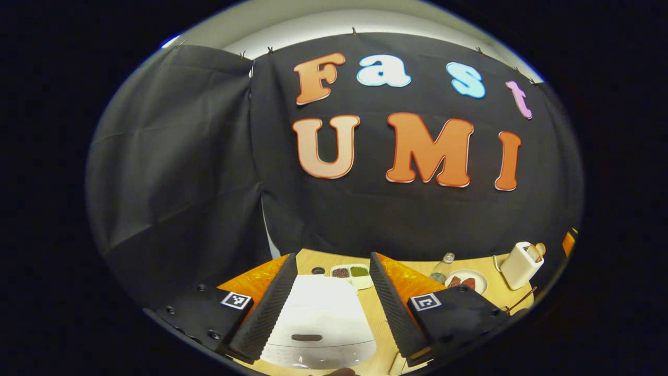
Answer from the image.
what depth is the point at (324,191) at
Approx. 76.4 cm.
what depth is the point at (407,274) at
Approx. 9.8 cm.
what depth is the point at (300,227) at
Approx. 96.3 cm.
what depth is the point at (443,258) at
Approx. 41.5 cm.
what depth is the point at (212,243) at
Approx. 59.4 cm.
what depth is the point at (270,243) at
Approx. 105.7 cm.
